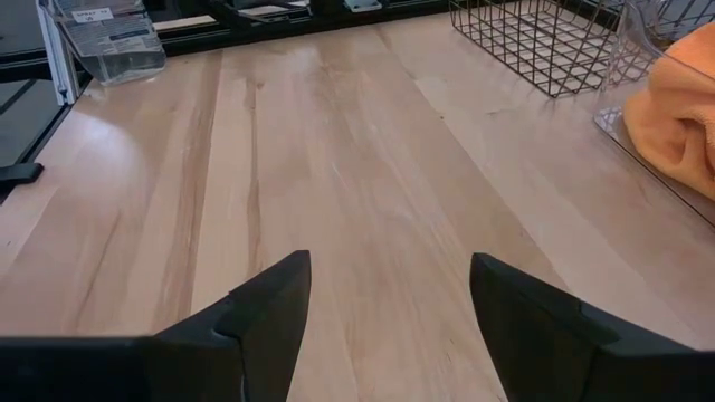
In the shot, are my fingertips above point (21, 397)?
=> Yes.
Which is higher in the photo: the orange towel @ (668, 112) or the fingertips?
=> The orange towel @ (668, 112).
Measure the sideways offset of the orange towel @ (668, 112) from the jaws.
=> Right by 227 millimetres.
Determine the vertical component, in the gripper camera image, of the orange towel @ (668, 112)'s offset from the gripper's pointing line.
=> Up by 24 millimetres.
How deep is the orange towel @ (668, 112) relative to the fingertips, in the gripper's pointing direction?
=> Approximately 188 millimetres.
